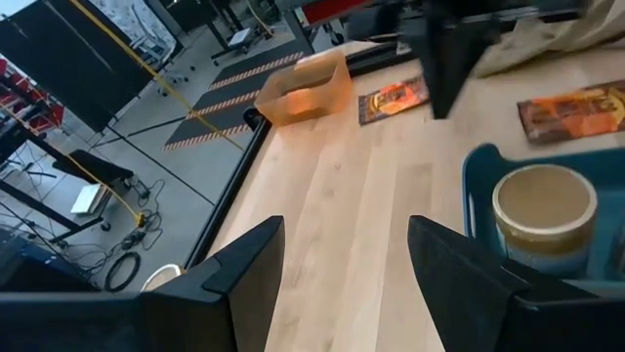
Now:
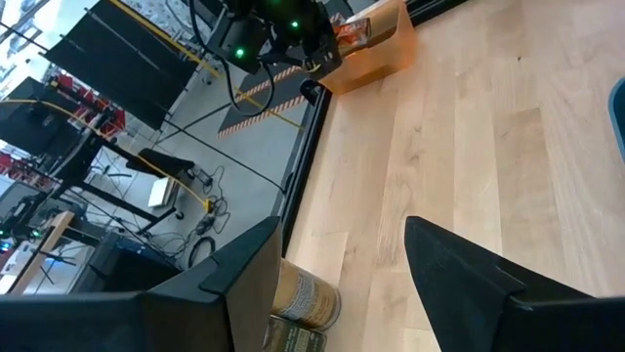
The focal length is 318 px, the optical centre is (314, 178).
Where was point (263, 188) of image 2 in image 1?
[200, 207]
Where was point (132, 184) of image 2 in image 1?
[56, 186]
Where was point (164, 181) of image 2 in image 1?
[95, 187]
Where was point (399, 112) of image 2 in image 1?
[325, 151]
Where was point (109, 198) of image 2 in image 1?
[25, 198]
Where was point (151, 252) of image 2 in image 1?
[63, 264]
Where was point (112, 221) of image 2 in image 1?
[23, 225]
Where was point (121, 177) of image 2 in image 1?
[44, 177]
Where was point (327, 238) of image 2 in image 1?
hidden
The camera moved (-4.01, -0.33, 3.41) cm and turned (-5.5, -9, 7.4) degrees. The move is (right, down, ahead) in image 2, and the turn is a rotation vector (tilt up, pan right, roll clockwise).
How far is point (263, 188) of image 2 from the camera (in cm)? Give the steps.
In image 1: (200, 207)
Lens distortion: small
With the camera's turn undone = (200, 207) rotated by (5.5, 9, -7.4) degrees = (257, 186)
Shift in x = 257 - 263 = -6 px, too small to triangulate
Estimated depth ≈ 226.4 cm
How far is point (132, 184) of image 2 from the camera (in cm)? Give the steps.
In image 1: (56, 186)
Lens distortion: small
With the camera's turn undone = (56, 186) rotated by (5.5, 9, -7.4) degrees = (131, 183)
Shift in x = 131 - 132 = -1 px, too small to triangulate
Estimated depth ≈ 347.7 cm
